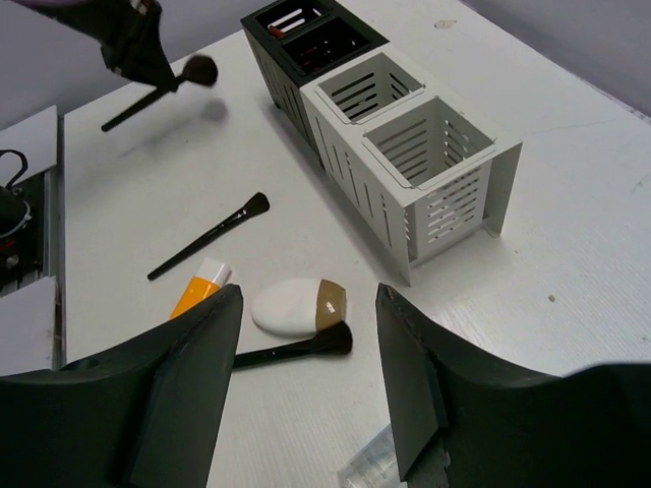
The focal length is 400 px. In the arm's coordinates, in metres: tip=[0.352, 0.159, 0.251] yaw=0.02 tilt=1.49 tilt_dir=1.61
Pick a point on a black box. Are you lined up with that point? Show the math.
Black box: at (299, 38)
Going straight down, the gripper lands at: (376, 422)
Offset right in the picture ≈ -0.047 m
Offset up in the picture ≈ 0.382 m
Picture right, in the arm's axes = (cos(yaw), sin(yaw)) = (cos(0.02), sin(0.02)) = (1.000, 0.020)
Picture up, in the arm's axes = (-sin(yaw), cos(yaw)) = (-0.020, 1.000)
Move = offset right × picture right + offset up × picture up = -0.047 × (1.000, 0.020) + 0.382 × (-0.020, 1.000) = (-0.055, 0.381) m
Target = tip + move = (0.352, 0.159) + (-0.055, 0.381) = (0.297, 0.540) m
Distance to move = √((-0.055)² + 0.381²) = 0.385 m
Lined up (within 0.02 m)? 0.385 ≥ 0.02, so no
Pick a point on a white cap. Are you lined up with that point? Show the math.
White cap: at (214, 269)
Going straight down, the gripper lands at: (376, 422)
Offset right in the picture ≈ -0.170 m
Offset up in the picture ≈ 0.162 m
Picture right, in the arm's axes = (cos(yaw), sin(yaw)) = (cos(0.02), sin(0.02)) = (1.000, 0.020)
Picture up, in the arm's axes = (-sin(yaw), cos(yaw)) = (-0.020, 1.000)
Move = offset right × picture right + offset up × picture up = -0.170 × (1.000, 0.020) + 0.162 × (-0.020, 1.000) = (-0.173, 0.159) m
Target = tip + move = (0.352, 0.159) + (-0.173, 0.159) = (0.179, 0.318) m
Distance to move = √((-0.173)² + 0.159²) = 0.235 m
Lined up (within 0.02 m)? 0.235 ≥ 0.02, so no
